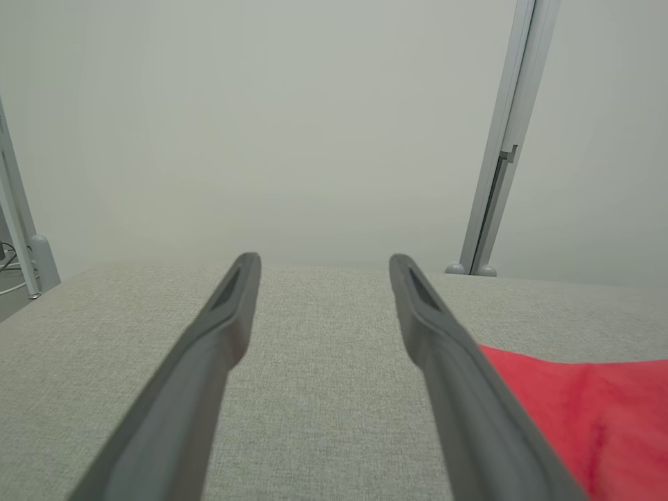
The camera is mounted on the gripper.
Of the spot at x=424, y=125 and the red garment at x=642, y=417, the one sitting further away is the spot at x=424, y=125.
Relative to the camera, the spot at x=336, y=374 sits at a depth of twenty-eight centimetres.
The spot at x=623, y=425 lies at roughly twenty-one centimetres from the camera.
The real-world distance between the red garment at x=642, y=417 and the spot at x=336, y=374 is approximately twenty-one centimetres.
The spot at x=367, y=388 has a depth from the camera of twenty-seven centimetres.
